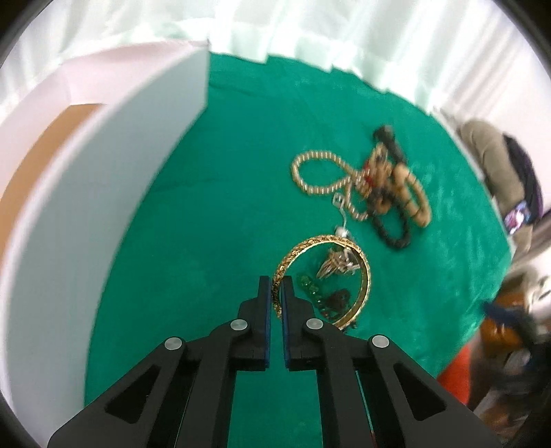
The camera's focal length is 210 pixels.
Where along the depth axis is the point at 111,308, counting from the camera (millimetres)? Tell me briefly.

125 millimetres from the camera.

What's the z-distance of the point at 128,233 from the camera (millimetres)? Tell me briefly.

About 156 millimetres from the camera.

Could you estimate how far the point at 324,110 is from the camera (millimetres)? Tell me briefly.

That's 306 millimetres.

the camera and the point at 124,171 less than 60 millimetres apart?

no

